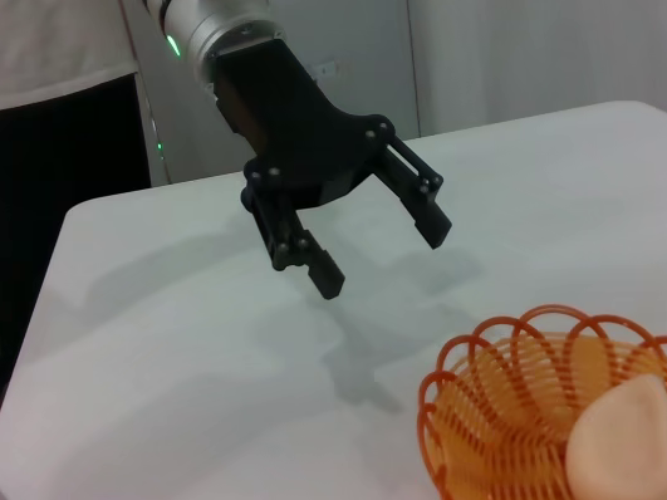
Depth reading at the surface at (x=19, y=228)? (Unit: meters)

1.054 m

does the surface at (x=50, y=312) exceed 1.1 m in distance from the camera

No

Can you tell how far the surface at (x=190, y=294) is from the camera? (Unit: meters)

0.493 m

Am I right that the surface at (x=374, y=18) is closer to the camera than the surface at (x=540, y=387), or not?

No

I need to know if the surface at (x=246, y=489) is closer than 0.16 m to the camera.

No

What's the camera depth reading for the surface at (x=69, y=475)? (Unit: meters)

0.354 m

